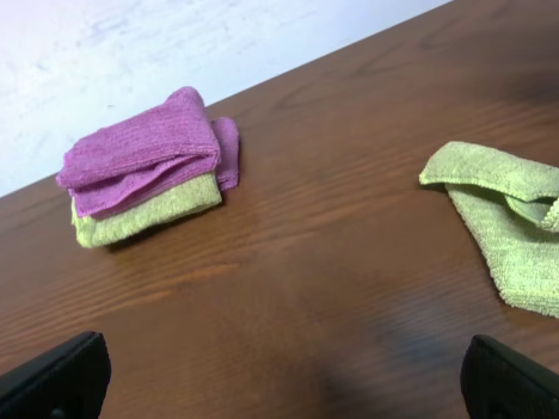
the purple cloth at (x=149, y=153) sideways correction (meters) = left by 0.121
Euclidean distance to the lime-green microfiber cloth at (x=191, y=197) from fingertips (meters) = 0.299
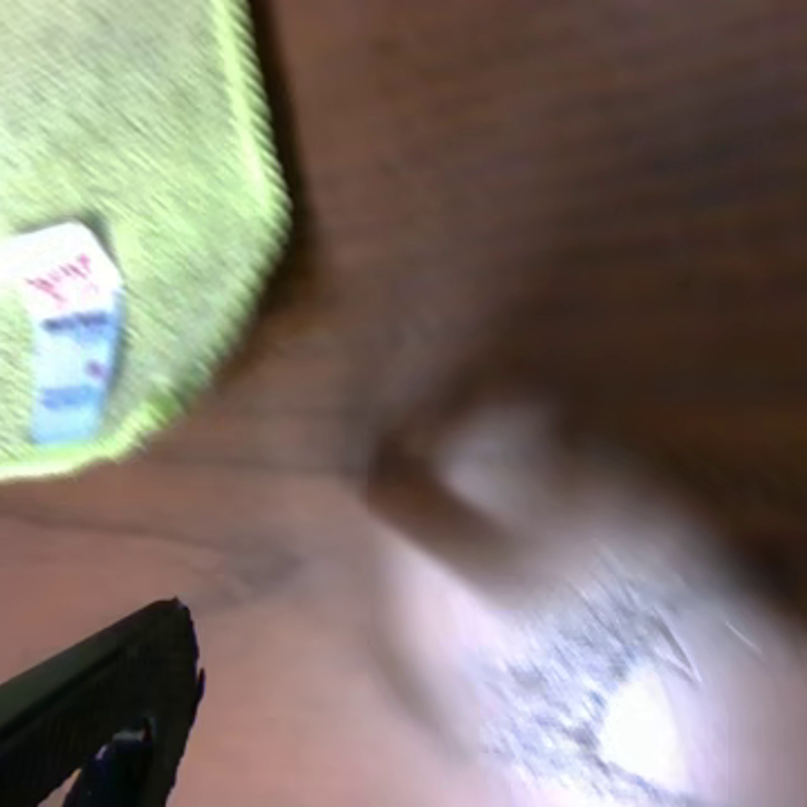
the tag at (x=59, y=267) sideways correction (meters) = left by 0.079
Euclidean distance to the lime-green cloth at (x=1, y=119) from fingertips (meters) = 0.126
